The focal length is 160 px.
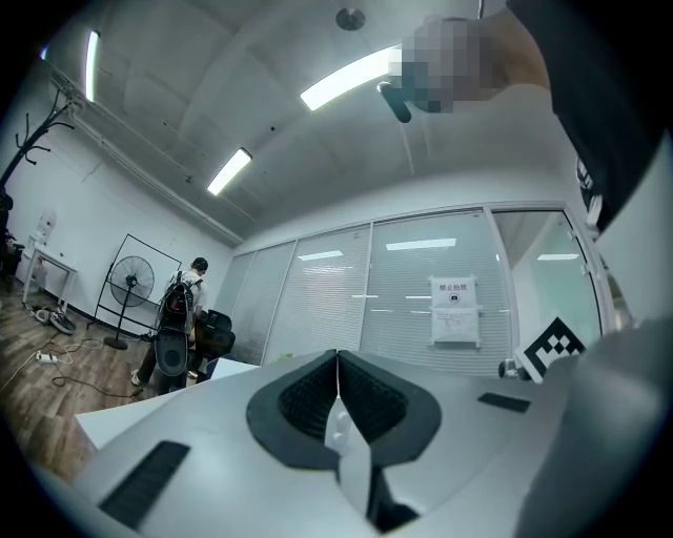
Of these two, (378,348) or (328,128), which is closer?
(378,348)

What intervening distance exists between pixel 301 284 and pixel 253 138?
2.748 meters

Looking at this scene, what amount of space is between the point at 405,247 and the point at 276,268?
185.6 centimetres

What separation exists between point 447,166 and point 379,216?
1.144m

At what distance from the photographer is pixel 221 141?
7.152 feet

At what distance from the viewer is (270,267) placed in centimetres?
246.8

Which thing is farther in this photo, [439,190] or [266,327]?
[266,327]

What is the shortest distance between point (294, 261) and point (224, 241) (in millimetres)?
2866

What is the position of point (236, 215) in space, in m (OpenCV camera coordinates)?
(-2.743, -1.473, 3.805)

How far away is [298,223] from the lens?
2.552m

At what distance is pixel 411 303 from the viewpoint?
1.190 meters

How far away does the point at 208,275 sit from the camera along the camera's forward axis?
320.8cm

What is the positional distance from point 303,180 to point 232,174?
1318mm

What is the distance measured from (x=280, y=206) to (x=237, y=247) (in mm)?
1641

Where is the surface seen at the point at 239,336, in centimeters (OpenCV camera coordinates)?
(-156.5, 108.7, 221.5)

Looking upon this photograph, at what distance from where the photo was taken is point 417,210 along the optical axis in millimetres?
1459

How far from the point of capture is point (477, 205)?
1.153 metres

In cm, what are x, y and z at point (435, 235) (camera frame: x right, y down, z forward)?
(90.6, -30.8, 129.3)

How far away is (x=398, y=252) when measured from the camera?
1.428m

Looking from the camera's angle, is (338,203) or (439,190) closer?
(439,190)

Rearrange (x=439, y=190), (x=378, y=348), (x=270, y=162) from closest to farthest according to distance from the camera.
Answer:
(x=378, y=348)
(x=439, y=190)
(x=270, y=162)

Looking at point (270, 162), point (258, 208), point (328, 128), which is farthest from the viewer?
point (258, 208)

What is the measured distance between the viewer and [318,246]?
6.716 ft
